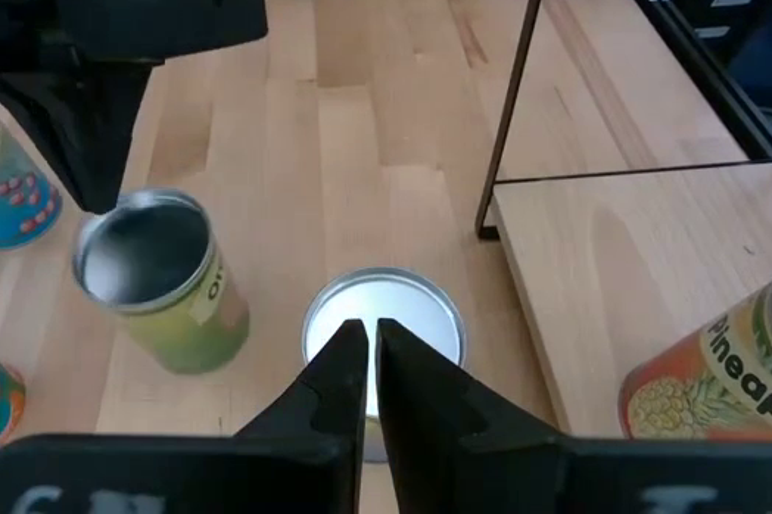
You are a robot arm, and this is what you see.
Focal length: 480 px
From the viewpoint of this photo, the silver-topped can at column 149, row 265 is 221 mm away.
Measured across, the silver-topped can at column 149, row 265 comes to 57 mm.
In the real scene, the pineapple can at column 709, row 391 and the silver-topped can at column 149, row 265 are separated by 228 mm, point to point.
